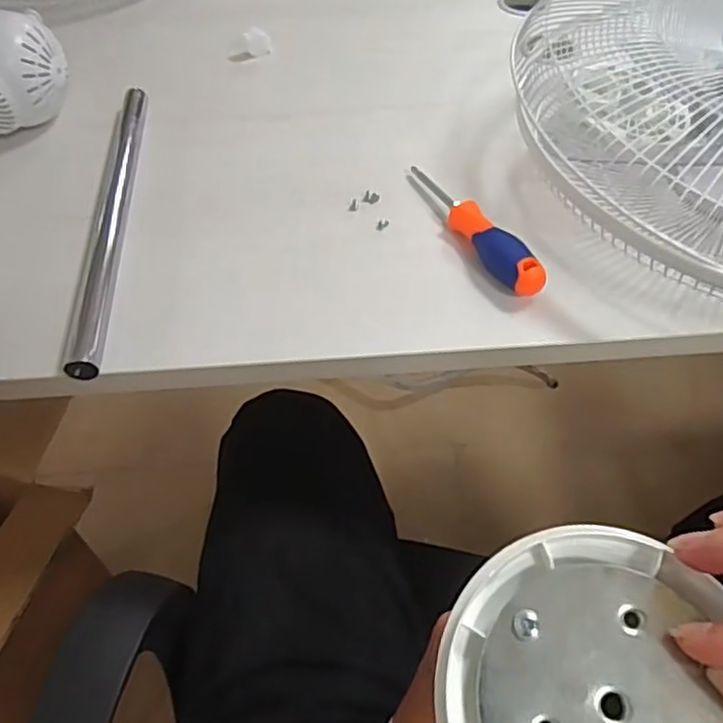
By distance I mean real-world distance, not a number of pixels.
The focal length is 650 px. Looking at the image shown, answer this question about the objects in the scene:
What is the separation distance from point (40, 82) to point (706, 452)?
1.295 meters

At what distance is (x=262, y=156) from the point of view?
631 mm

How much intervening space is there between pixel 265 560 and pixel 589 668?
1.167 feet

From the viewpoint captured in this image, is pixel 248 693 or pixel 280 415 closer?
pixel 248 693

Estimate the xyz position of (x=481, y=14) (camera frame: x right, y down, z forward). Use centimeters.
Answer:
(16.0, -46.1, 83.5)

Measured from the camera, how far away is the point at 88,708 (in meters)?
0.417

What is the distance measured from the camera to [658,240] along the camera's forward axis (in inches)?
17.84

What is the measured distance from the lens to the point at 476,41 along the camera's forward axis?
2.583 feet

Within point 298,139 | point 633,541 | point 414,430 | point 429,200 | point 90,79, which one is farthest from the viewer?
point 414,430

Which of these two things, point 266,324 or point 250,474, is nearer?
point 266,324

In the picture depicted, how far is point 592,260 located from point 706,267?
0.114m

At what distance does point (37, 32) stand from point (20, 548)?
1.651 ft

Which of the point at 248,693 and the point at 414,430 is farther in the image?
the point at 414,430

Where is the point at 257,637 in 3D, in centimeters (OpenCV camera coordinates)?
(-7.7, 20.2, 49.4)

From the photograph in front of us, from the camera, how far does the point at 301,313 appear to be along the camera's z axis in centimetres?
51.8

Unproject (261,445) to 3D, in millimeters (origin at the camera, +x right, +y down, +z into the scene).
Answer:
(-94, 78, 618)

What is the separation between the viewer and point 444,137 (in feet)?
2.158

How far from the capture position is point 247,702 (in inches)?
18.48

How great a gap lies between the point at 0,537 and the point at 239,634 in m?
0.323

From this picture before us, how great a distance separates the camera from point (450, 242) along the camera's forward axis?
0.557 metres

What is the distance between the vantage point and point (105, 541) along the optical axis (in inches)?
47.34

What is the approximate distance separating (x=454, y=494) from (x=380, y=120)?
75.9cm

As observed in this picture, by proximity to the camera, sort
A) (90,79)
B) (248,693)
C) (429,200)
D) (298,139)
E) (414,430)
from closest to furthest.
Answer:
1. (248,693)
2. (429,200)
3. (298,139)
4. (90,79)
5. (414,430)
